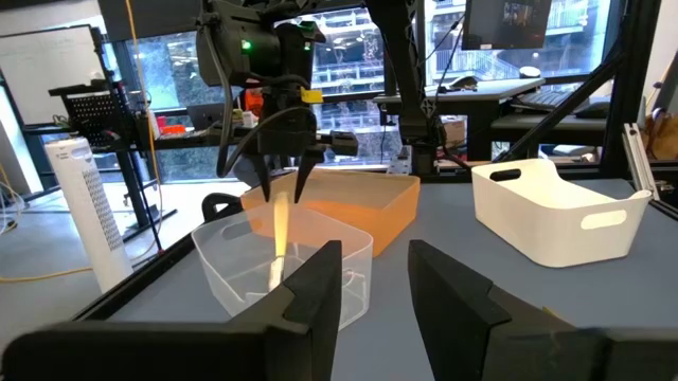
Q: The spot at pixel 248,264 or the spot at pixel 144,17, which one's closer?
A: spot at pixel 248,264
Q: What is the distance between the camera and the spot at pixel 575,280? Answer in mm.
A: 386
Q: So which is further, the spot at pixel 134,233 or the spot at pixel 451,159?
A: spot at pixel 134,233
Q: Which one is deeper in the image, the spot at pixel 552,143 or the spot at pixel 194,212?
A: spot at pixel 194,212
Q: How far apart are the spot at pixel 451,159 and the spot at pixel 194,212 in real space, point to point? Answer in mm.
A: 2899
